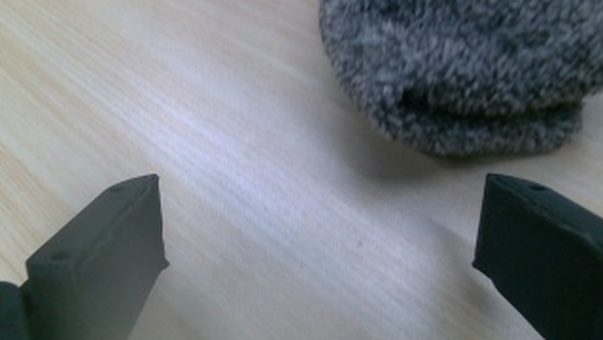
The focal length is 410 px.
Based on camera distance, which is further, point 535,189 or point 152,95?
point 152,95

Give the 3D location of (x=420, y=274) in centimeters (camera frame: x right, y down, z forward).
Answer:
(3.2, 2.8, 11.2)

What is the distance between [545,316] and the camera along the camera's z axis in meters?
0.075

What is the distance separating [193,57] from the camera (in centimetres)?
15.0

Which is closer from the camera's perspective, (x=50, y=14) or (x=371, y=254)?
(x=371, y=254)

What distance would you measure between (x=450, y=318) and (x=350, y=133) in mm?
61

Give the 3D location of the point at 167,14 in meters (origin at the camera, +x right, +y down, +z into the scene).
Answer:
(-0.053, -0.062, 0.161)

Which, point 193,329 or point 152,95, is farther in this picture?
point 152,95

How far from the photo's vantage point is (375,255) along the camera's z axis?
0.378ft

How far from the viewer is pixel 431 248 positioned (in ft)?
0.379

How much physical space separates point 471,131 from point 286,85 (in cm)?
6.2

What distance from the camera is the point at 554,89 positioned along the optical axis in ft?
0.340

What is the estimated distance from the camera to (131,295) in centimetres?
8.0

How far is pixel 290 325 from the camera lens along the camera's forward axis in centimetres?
10.8

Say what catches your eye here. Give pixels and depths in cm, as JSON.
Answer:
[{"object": "grey sock", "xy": [486, 38], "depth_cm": 10.1}]

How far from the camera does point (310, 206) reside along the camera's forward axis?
122mm

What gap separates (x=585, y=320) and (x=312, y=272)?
6.3 cm

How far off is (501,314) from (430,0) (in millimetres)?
82
